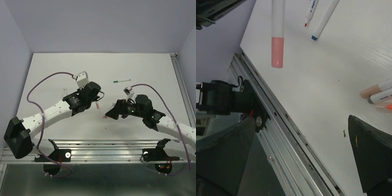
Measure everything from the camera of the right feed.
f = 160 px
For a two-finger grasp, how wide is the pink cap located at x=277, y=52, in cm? 1.1 cm.
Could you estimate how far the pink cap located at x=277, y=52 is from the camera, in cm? 16.1 cm.
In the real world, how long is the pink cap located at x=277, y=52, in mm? 30 mm.
